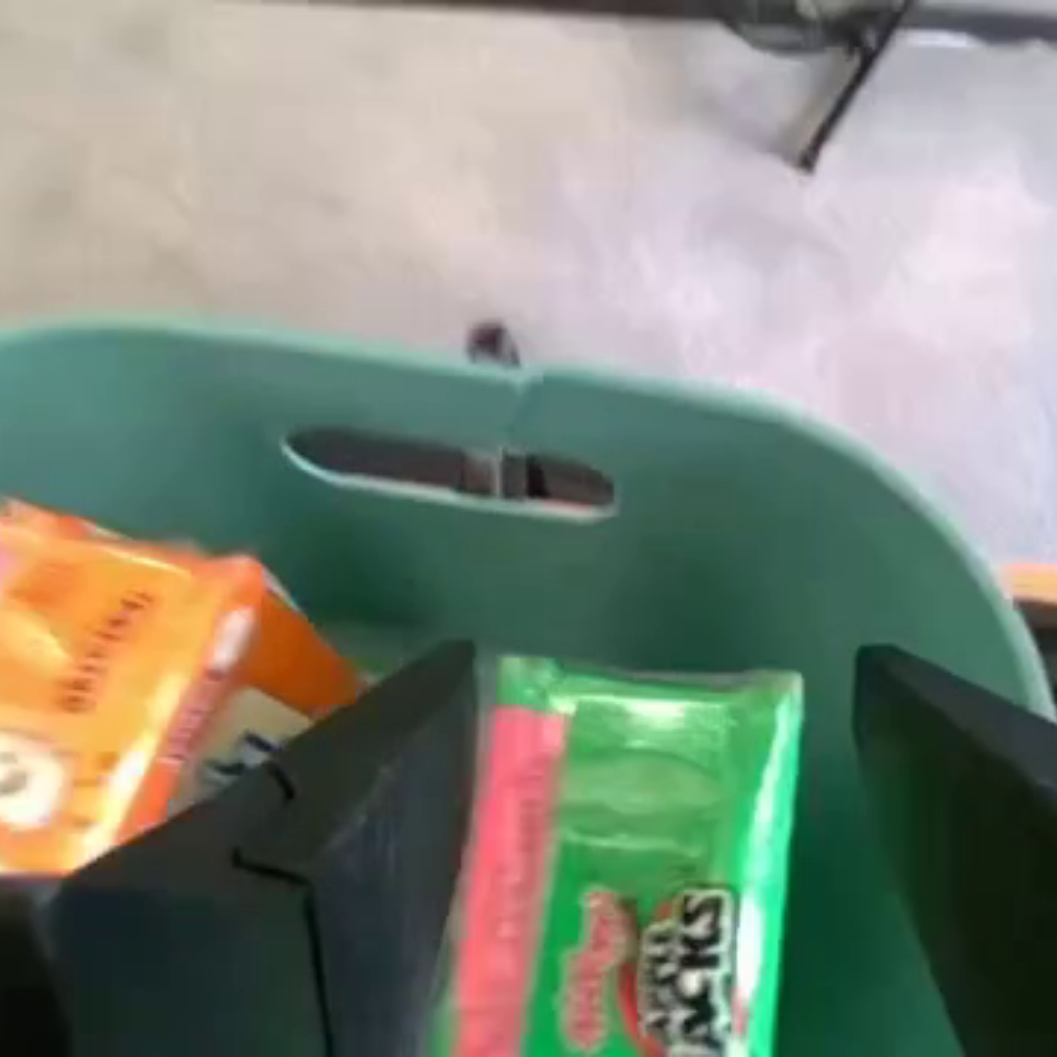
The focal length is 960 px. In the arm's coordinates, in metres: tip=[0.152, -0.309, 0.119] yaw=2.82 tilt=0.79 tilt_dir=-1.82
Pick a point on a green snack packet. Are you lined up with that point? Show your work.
Green snack packet: pixel (635, 885)
Spot straight below the gripper: (676, 698)
Error right in the picture ≈ -0.005 m
Error up in the picture ≈ -0.022 m
Picture right, in the arm's axes = (cos(yaw), sin(yaw)) = (cos(2.82), sin(2.82)) = (-0.949, 0.316)
Picture up, in the arm's axes = (-sin(yaw), cos(yaw)) = (-0.316, -0.949)
Move = error right × picture right + error up × picture up = -0.005 × (-0.949, 0.316) + (-0.022) × (-0.316, -0.949) = (0.012, 0.019) m
Goal = tip + move = (0.152, -0.309) + (0.012, 0.019) = (0.164, -0.290) m
Length of the move = √(0.012² + 0.019²) = 0.022 m
Lined up (within 0.02 m)? 0.022 ≥ 0.02, so no
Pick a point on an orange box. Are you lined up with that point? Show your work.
Orange box: pixel (33, 720)
Spot straight below the gripper: (676, 698)
Error right in the picture ≈ -0.079 m
Error up in the picture ≈ -0.003 m
Picture right, in the arm's axes = (cos(yaw), sin(yaw)) = (cos(2.82), sin(2.82)) = (-0.949, 0.316)
Picture up, in the arm's axes = (-sin(yaw), cos(yaw)) = (-0.316, -0.949)
Move = error right × picture right + error up × picture up = -0.079 × (-0.949, 0.316) + (-0.003) × (-0.316, -0.949) = (0.076, -0.022) m
Goal = tip + move = (0.152, -0.309) + (0.076, -0.022) = (0.228, -0.331) m
Length of the move = √(0.076² + (-0.022)²) = 0.079 m
Lined up (within 0.02 m)? 0.079 ≥ 0.02, so no
